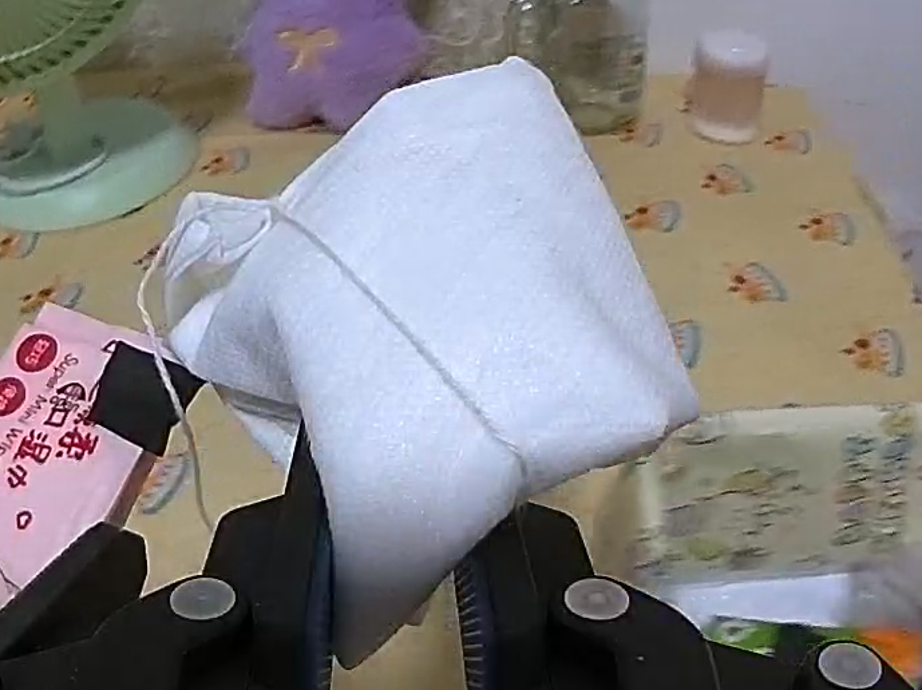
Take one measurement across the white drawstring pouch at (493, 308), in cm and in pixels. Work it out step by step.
Actual span ≈ 6.5 cm
Edge pixels: (254, 440), (627, 236)
Span in the image = √((627 − 254)² + (440 − 236)²) = 425 px
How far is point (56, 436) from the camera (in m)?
0.130
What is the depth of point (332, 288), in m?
0.108
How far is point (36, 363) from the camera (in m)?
0.141
